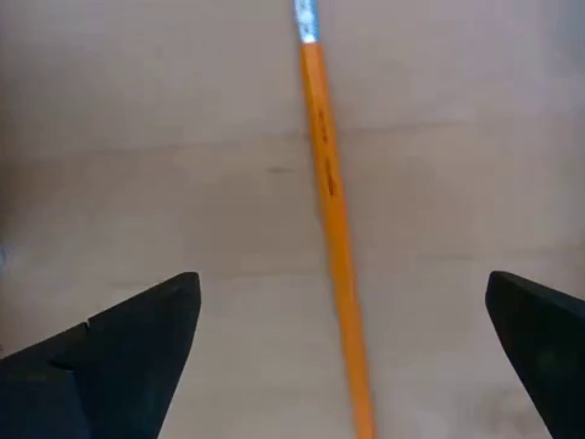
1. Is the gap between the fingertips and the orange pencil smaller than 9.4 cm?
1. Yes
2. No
1.
